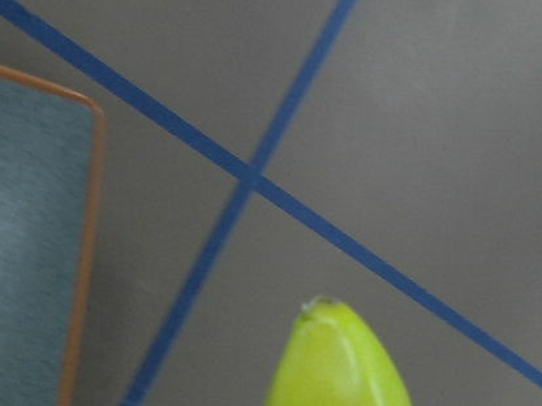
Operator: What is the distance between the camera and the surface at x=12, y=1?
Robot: about 29.2 cm
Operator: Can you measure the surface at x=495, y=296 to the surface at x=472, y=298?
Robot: about 2.2 cm
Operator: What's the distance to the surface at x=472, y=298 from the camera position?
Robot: about 41.4 cm
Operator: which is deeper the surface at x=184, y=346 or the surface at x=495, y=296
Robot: the surface at x=495, y=296
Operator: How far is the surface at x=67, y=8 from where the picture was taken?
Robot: about 30.2 cm
